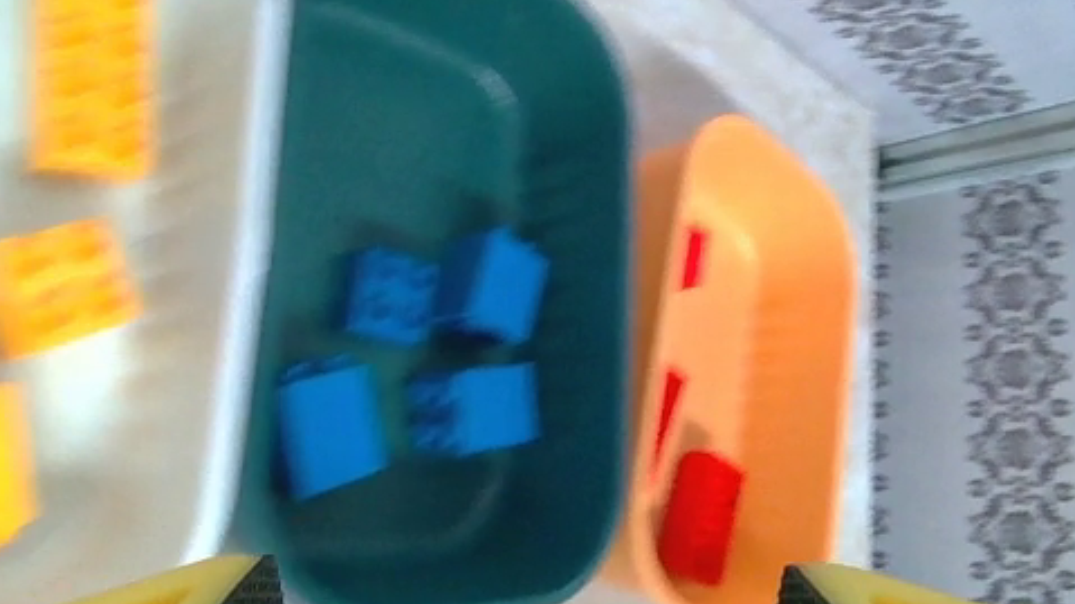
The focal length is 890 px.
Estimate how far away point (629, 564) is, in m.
0.381
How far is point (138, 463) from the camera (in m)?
0.270
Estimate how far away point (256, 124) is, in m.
0.264
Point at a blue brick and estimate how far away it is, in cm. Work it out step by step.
Location: (391, 295)
Edge pixels: (383, 339), (397, 253)
Apparent size = √((397 − 383)² + (339 − 253)²) = 87 px
Actual size ≈ 3.4 cm
Depth = focal length × actual size / apparent size = 890 × 3.4 / 87 = 34.8 cm
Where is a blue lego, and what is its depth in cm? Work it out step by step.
Location: (490, 284)
Edge pixels: (481, 335), (503, 229)
Apparent size = √((503 − 481)² + (335 − 229)²) = 108 px
Actual size ≈ 4.5 cm
Depth = focal length × actual size / apparent size = 890 × 4.5 / 108 = 37.1 cm
